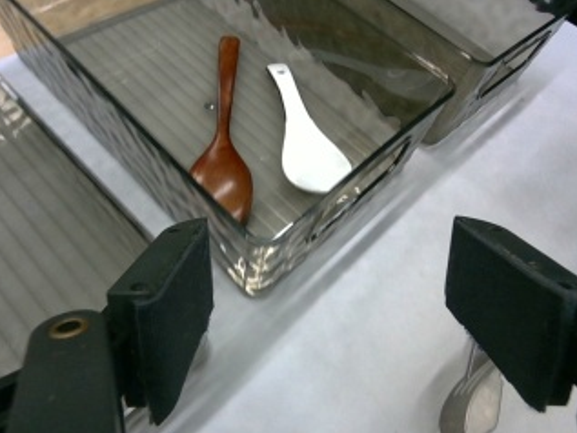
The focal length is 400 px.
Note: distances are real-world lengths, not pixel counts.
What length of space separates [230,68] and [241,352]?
0.204 m

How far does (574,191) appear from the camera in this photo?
0.297 m

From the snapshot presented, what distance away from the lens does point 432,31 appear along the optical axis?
238 mm

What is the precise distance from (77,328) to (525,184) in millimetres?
316

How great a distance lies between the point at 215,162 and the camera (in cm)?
25.0

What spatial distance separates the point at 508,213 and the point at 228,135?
20.6 cm

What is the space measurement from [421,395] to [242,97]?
232 mm

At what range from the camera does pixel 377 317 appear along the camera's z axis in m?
0.229

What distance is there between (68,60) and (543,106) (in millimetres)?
367

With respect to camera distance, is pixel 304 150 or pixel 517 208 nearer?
pixel 304 150

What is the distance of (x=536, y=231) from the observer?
27.4 cm

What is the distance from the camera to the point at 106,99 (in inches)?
7.36

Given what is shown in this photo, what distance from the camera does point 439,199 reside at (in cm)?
27.7

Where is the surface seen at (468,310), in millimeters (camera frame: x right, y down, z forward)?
(42, 22, 90)

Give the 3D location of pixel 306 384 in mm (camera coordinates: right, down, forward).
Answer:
(10, 88, 206)

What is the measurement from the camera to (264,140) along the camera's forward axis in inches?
11.00

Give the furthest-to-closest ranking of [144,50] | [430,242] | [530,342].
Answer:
1. [144,50]
2. [430,242]
3. [530,342]

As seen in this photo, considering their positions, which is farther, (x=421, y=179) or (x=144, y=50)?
(x=144, y=50)

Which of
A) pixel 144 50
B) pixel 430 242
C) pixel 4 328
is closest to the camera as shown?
pixel 4 328

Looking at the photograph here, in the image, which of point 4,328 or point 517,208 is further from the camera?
point 517,208

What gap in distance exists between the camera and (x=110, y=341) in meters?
0.063

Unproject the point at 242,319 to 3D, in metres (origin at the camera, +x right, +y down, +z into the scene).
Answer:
(-0.025, 0.057, 0.218)

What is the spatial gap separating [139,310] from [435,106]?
0.630 ft
